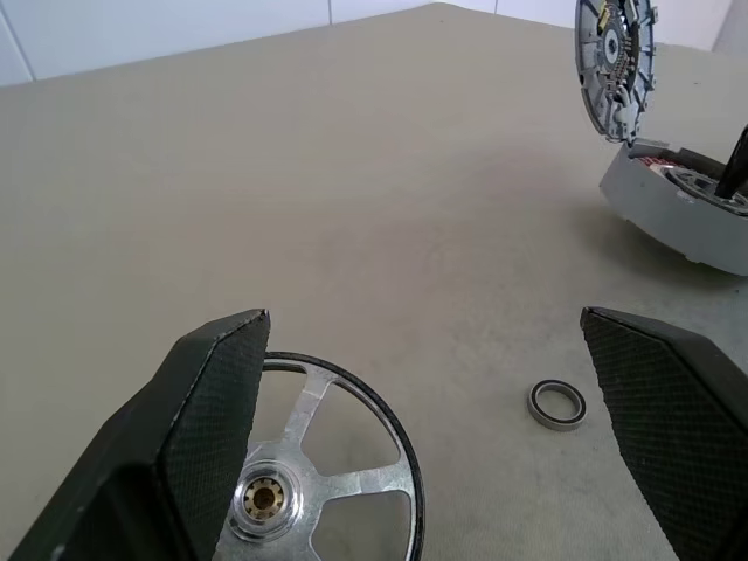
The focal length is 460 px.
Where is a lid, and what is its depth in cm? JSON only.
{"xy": [614, 28], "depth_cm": 16.9}
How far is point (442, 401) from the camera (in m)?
0.137
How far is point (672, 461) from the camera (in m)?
0.069
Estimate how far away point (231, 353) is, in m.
0.077
